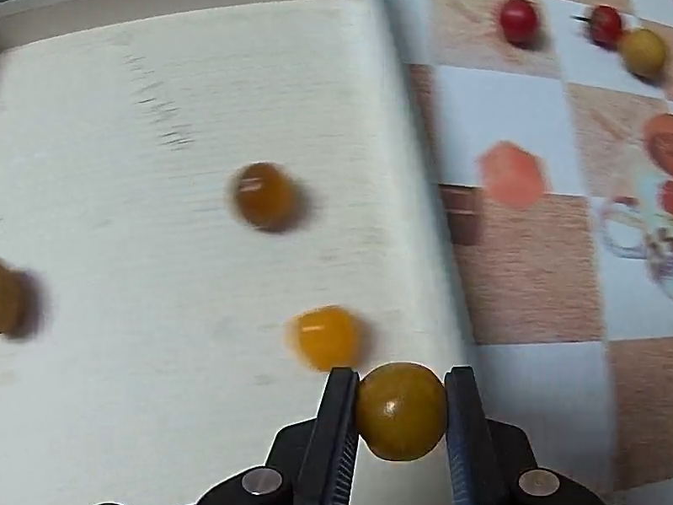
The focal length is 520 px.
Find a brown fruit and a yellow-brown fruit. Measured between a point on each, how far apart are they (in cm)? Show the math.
Brown fruit: at (263, 198), depth ≈ 17.0 cm
Yellow-brown fruit: at (402, 412), depth ≈ 10.4 cm
Difference in the image plane ≈ 6.9 cm
Depth difference = 17.0 - 10.4 = 6.6 cm
Distance = √(difference in the image plane² + depth difference²) = √(6.9² + 6.6²) = 9.5 cm
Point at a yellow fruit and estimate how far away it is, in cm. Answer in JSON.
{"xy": [325, 336], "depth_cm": 15.9}
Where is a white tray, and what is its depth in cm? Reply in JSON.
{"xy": [129, 94], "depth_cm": 19.3}
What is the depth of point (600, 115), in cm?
23.5
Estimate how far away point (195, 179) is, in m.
0.19
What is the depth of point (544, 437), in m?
0.18
